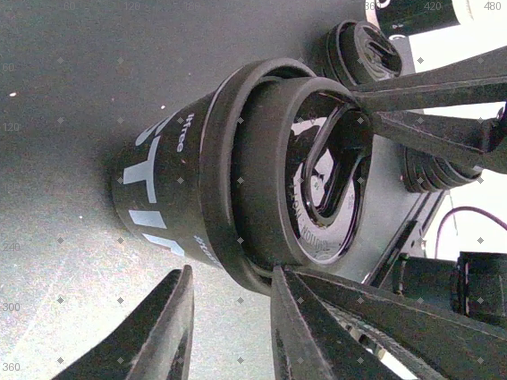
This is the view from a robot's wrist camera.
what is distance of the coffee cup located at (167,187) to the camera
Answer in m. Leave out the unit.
0.122
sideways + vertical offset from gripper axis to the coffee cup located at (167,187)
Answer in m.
0.023 to the left / 0.013 up
